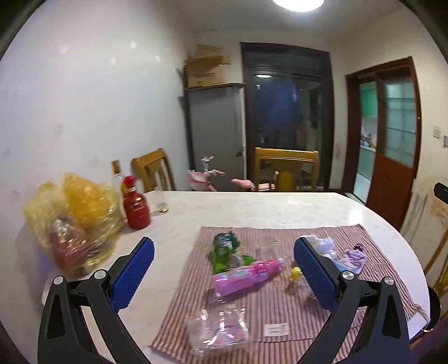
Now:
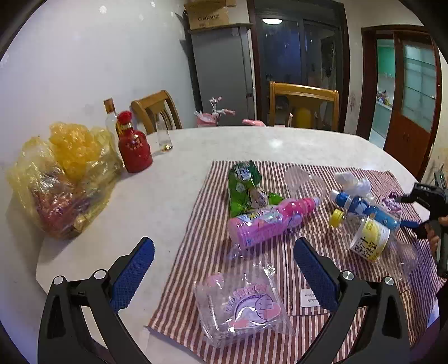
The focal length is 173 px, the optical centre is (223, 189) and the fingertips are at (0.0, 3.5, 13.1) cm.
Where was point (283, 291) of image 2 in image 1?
[250, 325]
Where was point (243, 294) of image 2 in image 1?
[220, 324]
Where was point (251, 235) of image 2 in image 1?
[228, 287]
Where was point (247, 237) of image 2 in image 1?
[225, 288]
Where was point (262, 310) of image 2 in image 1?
[233, 334]
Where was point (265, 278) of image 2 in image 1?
[236, 315]
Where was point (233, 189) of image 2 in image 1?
[216, 253]
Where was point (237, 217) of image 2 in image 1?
[218, 274]
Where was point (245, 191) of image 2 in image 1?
[225, 254]
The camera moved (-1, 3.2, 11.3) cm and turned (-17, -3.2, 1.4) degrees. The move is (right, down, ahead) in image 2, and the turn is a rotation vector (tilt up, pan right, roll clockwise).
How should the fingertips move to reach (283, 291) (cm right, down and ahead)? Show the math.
In image 1: (250, 325)
Lens distortion: too large to triangulate
Estimated depth ≈ 20.2 cm
Right of the camera ≈ 8.5 cm
Down from the camera ≈ 14.3 cm
From the fingertips = (right, down, depth) − fingertips = (8.5, 14.3, 20.2) − (0.0, 3.5, 13.1) = (8.5, 10.8, 7.1) cm
Between the fingers? no
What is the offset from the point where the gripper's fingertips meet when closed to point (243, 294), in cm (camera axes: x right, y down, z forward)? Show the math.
In image 1: (220, 324)
Lens distortion: too large to triangulate
Estimated depth ≈ 17.5 cm
Right of the camera ≈ 2.4 cm
Down from the camera ≈ 12.3 cm
From the fingertips = (right, down, depth) − fingertips = (2.4, 12.3, 17.5) − (0.0, 3.5, 13.1) = (2.4, 8.8, 4.4) cm
Between the fingers? no
